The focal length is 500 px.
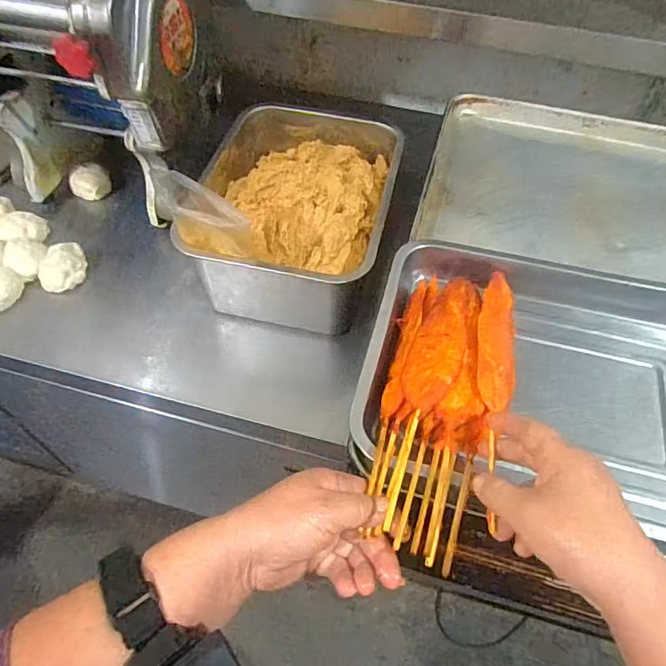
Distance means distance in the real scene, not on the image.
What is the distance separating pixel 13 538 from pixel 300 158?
4.516ft

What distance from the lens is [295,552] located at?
31.5 cm

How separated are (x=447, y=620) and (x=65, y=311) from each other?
3.643ft

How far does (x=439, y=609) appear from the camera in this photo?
124.5 centimetres

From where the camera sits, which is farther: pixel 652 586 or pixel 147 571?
pixel 147 571

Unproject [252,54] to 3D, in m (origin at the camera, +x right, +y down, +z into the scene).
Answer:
(-0.174, -0.601, 1.083)

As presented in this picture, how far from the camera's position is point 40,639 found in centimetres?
27.7

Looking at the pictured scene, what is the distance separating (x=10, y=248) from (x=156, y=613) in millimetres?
699

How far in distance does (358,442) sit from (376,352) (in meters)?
0.088

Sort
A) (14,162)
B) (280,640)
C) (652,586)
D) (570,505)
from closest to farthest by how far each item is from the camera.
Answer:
(652,586), (570,505), (14,162), (280,640)

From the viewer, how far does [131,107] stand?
2.134ft

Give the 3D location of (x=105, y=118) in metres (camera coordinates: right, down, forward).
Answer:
(-0.397, -0.374, 0.878)

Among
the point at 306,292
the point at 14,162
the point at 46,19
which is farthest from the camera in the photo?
the point at 14,162

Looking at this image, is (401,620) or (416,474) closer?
(416,474)

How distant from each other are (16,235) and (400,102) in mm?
812

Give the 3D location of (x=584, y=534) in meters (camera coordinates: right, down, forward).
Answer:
(0.135, 0.108, 0.269)

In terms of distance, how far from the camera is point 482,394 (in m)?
0.406

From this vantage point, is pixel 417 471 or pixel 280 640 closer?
pixel 417 471

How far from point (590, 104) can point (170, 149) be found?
0.842 meters

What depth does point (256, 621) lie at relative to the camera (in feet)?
3.735

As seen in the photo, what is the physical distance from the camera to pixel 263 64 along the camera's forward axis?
1105 millimetres

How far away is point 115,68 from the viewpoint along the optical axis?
2.013 feet

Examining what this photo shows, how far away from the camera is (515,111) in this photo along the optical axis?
0.735m
